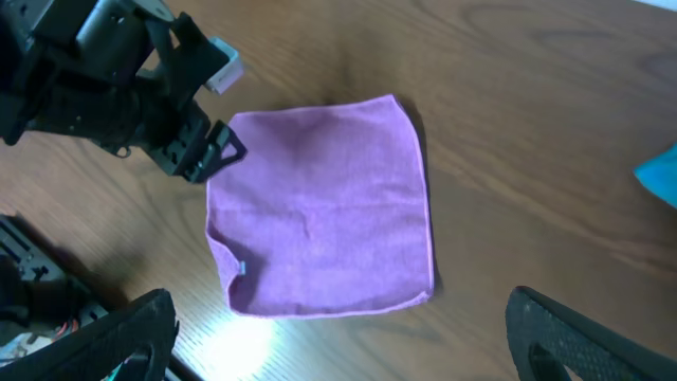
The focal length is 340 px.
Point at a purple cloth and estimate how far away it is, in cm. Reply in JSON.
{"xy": [318, 218], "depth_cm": 45.7}
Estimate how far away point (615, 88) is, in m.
0.437
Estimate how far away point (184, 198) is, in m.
0.503
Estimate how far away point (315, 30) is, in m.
0.549
